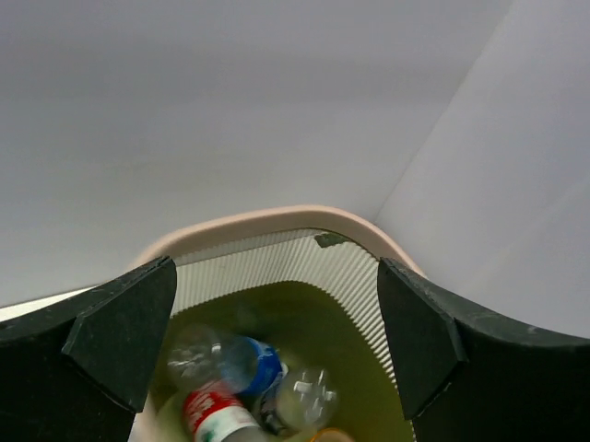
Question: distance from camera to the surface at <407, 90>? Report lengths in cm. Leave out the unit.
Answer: 57.0

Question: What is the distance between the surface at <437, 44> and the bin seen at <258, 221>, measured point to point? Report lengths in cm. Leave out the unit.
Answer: 41.6

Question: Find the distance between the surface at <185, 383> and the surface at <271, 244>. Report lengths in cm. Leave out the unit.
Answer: 16.5

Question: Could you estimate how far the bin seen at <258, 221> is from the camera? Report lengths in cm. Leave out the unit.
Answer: 31.9

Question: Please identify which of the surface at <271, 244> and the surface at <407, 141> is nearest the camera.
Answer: surface at <271, 244>

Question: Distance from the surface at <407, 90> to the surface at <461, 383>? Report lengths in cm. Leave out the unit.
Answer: 57.2

